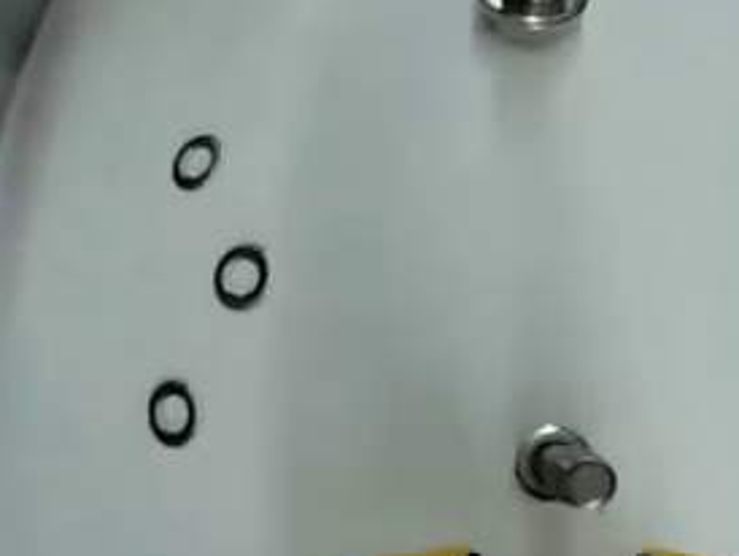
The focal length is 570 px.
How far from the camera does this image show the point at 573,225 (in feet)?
0.494

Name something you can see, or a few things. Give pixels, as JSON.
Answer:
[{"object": "small bolt", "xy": [567, 468]}]

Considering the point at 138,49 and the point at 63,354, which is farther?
the point at 138,49

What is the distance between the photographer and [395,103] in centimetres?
17.3

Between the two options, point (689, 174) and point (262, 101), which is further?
point (262, 101)

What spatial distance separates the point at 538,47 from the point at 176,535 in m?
0.187

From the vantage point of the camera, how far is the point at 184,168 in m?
0.184

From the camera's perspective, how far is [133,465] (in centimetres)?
16.1

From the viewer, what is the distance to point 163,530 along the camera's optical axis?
15.4 cm

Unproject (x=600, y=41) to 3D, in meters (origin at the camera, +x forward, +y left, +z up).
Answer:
(0.165, -0.071, 0.079)

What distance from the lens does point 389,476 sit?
143mm

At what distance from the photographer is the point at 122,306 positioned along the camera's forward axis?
17.5cm

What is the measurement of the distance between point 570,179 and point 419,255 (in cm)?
4.8

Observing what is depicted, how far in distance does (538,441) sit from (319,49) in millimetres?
143

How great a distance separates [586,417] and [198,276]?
4.70 inches

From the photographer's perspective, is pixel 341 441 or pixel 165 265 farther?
pixel 165 265

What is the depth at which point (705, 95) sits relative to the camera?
0.153m

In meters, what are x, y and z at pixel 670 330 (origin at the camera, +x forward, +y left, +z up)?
(0.137, -0.079, -0.014)
